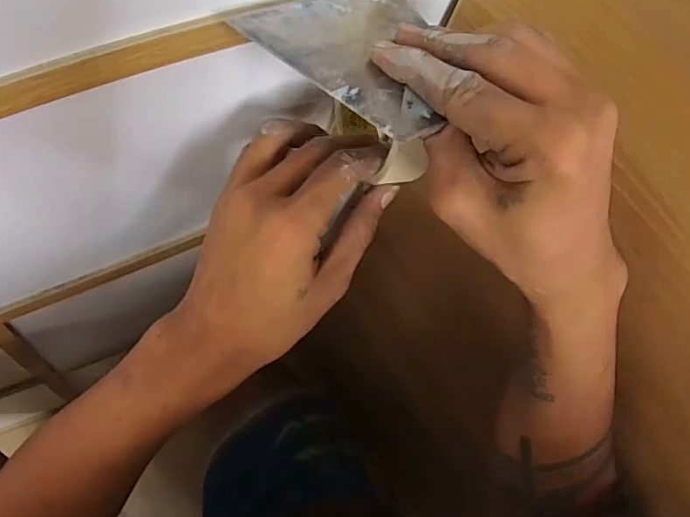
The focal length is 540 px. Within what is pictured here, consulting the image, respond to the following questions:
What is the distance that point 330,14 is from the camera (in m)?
0.248

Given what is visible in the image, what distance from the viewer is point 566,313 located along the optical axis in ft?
0.813

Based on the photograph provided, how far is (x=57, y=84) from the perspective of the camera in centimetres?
20.4

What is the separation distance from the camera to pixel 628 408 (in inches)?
13.50

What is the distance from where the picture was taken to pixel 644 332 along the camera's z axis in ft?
1.028

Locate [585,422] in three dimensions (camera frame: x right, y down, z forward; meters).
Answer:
(0.147, 0.103, 0.292)

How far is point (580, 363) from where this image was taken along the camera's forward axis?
26.5 cm

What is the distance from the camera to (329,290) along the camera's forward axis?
0.968 ft

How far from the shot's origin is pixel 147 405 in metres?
0.283

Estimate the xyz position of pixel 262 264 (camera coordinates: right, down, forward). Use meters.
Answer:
(-0.041, 0.003, 0.267)

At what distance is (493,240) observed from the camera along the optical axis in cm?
23.0
